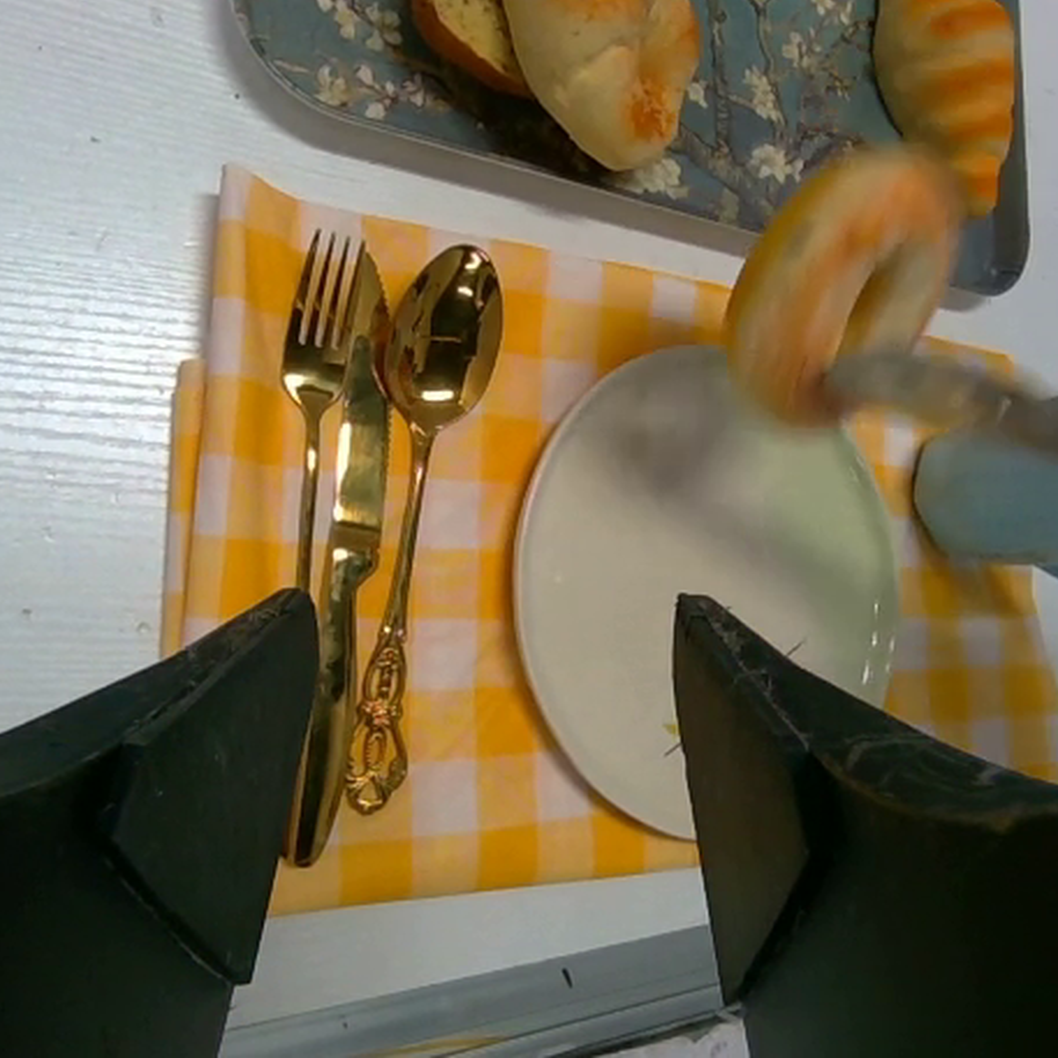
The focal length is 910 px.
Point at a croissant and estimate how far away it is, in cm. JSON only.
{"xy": [945, 38], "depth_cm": 45.4}
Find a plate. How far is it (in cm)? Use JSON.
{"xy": [667, 491], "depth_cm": 38.9}
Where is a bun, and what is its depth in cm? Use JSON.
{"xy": [605, 33], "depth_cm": 32.0}
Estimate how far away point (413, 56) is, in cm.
35.2
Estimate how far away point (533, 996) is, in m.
0.351
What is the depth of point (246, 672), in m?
0.111
